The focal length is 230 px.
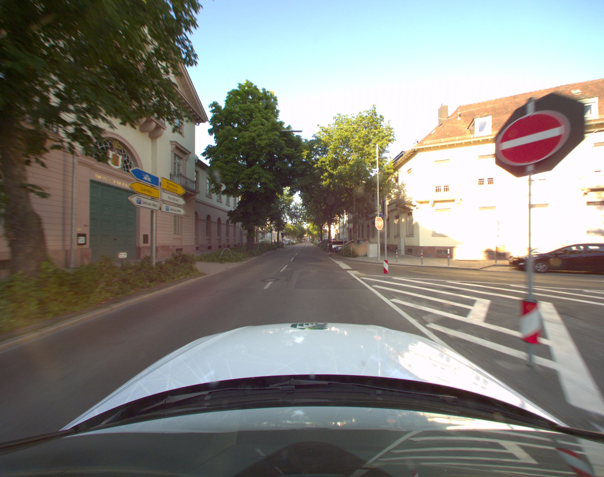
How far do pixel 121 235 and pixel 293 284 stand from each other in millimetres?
12946

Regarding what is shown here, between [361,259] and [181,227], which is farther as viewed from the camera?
[181,227]

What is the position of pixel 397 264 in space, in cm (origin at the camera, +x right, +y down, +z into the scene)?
(593, 174, 1471)

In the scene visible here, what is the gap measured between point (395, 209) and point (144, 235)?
831 inches

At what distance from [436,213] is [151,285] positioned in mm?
18112

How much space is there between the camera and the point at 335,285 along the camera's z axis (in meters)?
7.46

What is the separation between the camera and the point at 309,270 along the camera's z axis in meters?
11.7

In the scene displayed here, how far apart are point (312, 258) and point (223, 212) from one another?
16.7 m

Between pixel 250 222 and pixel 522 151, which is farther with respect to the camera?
pixel 250 222

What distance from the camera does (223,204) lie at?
30587mm

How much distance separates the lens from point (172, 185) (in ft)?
32.2

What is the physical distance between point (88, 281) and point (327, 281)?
662 cm

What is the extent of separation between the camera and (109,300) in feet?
19.2

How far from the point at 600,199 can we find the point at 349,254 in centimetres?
1575

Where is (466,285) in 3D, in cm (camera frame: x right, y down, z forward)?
(537, 160, 758)

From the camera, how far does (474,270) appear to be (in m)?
12.2

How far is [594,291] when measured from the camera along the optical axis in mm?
6832

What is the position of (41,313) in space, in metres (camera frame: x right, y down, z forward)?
(-5.35, 1.52, 4.57)

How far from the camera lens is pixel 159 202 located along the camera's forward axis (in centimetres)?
899

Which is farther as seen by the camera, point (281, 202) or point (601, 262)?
point (281, 202)

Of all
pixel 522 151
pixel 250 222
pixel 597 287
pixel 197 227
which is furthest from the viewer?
pixel 197 227

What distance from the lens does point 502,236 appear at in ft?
50.6

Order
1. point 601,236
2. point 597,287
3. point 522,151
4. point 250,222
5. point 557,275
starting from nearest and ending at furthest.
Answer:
point 522,151 → point 597,287 → point 557,275 → point 601,236 → point 250,222
